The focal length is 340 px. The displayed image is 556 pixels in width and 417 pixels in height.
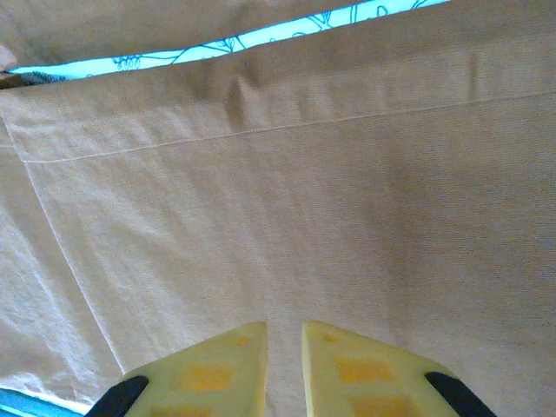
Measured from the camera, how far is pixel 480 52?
0.343 feet

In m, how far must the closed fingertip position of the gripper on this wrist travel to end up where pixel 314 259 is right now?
0.061

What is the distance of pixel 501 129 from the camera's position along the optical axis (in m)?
0.111

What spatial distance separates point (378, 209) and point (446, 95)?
47 mm

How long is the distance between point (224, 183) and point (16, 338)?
243 millimetres

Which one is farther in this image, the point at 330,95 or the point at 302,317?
the point at 302,317

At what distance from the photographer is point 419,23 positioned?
0.107 metres

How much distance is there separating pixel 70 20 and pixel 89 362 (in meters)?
0.223

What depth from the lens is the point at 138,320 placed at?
207mm

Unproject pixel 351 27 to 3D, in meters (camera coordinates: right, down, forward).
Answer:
(0.024, -0.061, 0.113)

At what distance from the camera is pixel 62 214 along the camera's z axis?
0.193m

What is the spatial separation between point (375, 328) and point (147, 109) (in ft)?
0.469

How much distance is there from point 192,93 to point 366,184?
8.0cm

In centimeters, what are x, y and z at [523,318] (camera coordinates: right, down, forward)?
(9.6, 4.3, 13.2)

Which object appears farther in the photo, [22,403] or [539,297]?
[22,403]

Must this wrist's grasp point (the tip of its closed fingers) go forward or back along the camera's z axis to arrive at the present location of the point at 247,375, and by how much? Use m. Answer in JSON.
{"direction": "back", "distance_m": 0.030}

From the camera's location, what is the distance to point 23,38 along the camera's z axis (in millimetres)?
156

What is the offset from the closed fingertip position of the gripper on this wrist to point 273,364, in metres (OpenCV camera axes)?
(-0.005, 0.050, 0.092)

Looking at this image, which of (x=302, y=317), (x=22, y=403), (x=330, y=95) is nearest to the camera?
(x=330, y=95)

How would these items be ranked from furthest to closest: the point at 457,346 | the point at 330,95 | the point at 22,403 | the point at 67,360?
1. the point at 22,403
2. the point at 67,360
3. the point at 457,346
4. the point at 330,95

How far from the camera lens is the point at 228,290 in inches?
6.88

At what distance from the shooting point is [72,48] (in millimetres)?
150

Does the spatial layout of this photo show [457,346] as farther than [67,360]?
No

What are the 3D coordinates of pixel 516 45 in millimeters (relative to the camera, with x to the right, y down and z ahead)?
(71, -49, 101)

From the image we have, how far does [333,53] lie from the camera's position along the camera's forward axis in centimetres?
11.8

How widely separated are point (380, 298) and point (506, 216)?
0.194 ft

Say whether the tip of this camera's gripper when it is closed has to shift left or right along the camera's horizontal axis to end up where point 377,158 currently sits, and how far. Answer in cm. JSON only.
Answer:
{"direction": "right", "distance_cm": 3.5}
